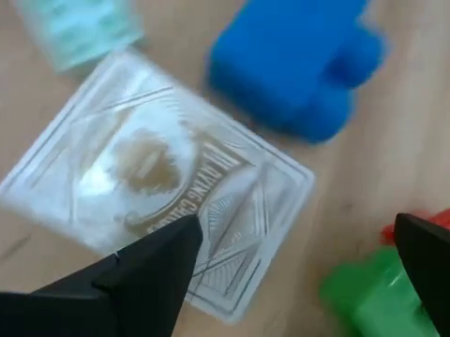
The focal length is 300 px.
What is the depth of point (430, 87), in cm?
14.6
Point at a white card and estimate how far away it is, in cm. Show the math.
Position in the image: (151, 206)
Edges: (53, 120), (279, 244)
Size in pixels = √((279 - 53)² + (244 - 120)²) = 258 px
Actual size ≈ 9.8 cm
Depth = focal length × actual size / size in pixels = 300 × 9.8 / 258 = 11.4 cm
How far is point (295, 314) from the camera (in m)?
0.133
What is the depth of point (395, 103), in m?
0.142
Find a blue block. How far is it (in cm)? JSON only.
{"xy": [291, 65], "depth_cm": 12.2}
